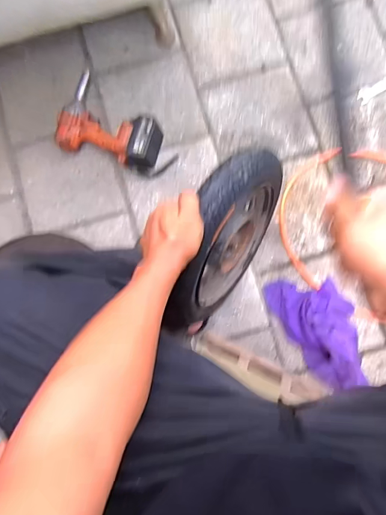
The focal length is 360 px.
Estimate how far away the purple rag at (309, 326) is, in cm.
81.3
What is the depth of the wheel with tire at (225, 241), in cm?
67.1
